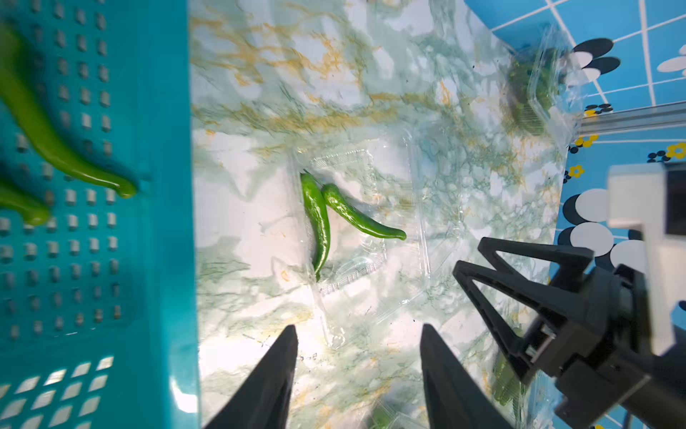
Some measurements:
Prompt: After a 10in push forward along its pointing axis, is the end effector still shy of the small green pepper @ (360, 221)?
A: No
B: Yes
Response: A

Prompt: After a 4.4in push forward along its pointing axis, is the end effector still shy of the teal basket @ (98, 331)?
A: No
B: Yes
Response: A

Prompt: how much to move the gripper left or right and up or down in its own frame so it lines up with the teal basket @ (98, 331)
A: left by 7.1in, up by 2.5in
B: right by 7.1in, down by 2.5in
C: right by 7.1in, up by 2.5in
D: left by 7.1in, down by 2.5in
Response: D

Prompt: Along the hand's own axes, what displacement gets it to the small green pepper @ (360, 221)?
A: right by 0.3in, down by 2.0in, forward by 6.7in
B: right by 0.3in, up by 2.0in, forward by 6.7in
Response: A

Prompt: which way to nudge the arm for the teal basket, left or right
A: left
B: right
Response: A

